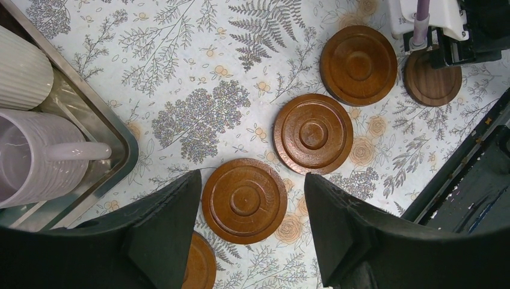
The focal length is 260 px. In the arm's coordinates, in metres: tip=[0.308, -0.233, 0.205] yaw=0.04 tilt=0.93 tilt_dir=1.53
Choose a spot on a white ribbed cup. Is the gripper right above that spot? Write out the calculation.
White ribbed cup: pixel (25, 65)
Where the gripper would land: (237, 170)
Error right in the image: about -0.221 m
Error up in the image: about 0.107 m
Image right, in the arm's axes = (cos(yaw), sin(yaw)) = (cos(0.04), sin(0.04)) = (0.999, 0.040)
Image up, in the arm's axes = (-sin(yaw), cos(yaw)) = (-0.040, 0.999)
Move = error right * image right + error up * image up = -0.221 * (0.999, 0.040) + 0.107 * (-0.040, 0.999) = (-0.225, 0.098) m
New position = tip + move = (0.308, -0.233) + (-0.225, 0.098) = (0.083, -0.135) m
Length of the move = sqrt((-0.225)^2 + 0.098^2) = 0.245 m
Lined up (within 0.02 m)? 0.245 >= 0.02, so no
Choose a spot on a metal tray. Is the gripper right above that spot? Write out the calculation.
Metal tray: pixel (73, 102)
Where the gripper would land: (237, 170)
Error right in the image: about -0.202 m
Error up in the image: about 0.082 m
Image right, in the arm's axes = (cos(yaw), sin(yaw)) = (cos(0.04), sin(0.04)) = (0.999, 0.040)
Image up, in the arm's axes = (-sin(yaw), cos(yaw)) = (-0.040, 0.999)
Move = error right * image right + error up * image up = -0.202 * (0.999, 0.040) + 0.082 * (-0.040, 0.999) = (-0.205, 0.074) m
New position = tip + move = (0.308, -0.233) + (-0.205, 0.074) = (0.103, -0.159) m
Length of the move = sqrt((-0.205)^2 + 0.074^2) = 0.218 m
Lined up (within 0.02 m)? 0.218 >= 0.02, so no
